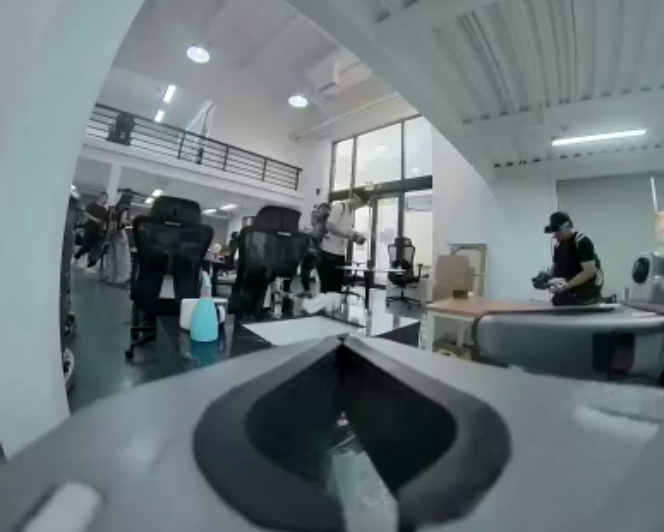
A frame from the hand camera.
<question>Tell me how far into the scene the point at (297, 114) sits, measured from the camera. Use feet. Number only.</question>
<answer>23</answer>
<question>Tell me how far into the scene the point at (476, 120) sits, measured from the camera. Use feet. Number only.</question>
<answer>9</answer>
<question>Tell me how far into the scene the point at (244, 62) sits, measured from the camera. Use feet. Number only.</question>
<answer>17</answer>
